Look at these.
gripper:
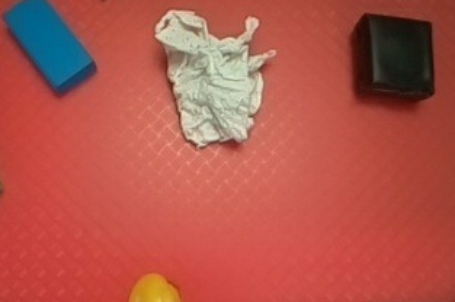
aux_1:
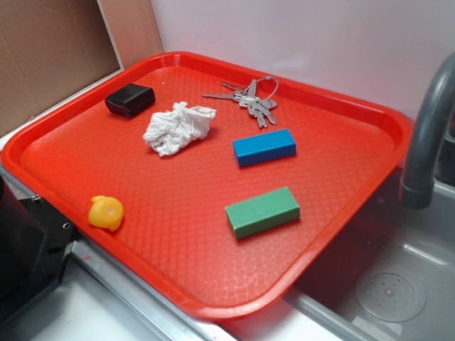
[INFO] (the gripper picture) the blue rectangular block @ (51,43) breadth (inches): 1
